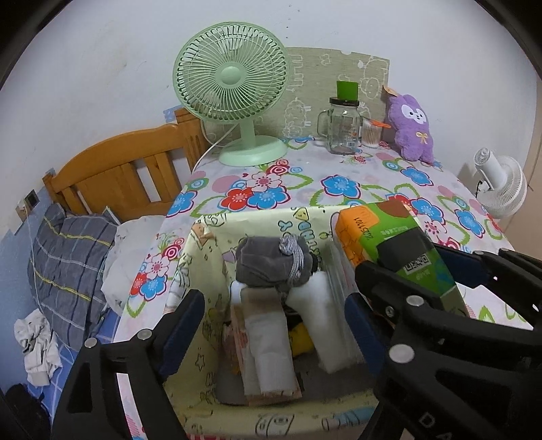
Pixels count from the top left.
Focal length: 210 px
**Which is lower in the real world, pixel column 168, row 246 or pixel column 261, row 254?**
pixel column 168, row 246

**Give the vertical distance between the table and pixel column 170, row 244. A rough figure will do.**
about 0 in

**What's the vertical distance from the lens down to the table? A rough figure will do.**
about 8 in

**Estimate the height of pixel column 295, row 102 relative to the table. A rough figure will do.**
about 4 in

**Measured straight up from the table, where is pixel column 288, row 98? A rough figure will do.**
about 5 in

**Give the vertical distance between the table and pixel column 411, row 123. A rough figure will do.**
about 4 in

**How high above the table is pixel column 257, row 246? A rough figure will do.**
about 4 in

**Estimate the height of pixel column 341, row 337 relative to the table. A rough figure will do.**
about 2 in

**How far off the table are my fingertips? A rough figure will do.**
about 3 in

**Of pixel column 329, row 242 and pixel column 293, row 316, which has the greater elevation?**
pixel column 329, row 242

